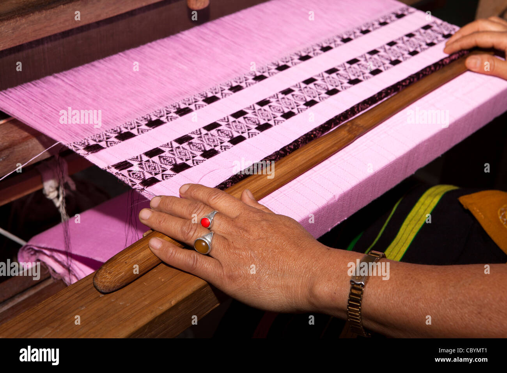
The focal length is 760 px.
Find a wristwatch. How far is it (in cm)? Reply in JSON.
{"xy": [358, 295], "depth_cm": 65.1}
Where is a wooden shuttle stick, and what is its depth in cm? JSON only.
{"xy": [285, 173], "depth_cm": 75.0}
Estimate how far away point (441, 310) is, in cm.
63.0
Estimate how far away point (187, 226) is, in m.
0.676
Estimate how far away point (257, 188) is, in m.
0.730
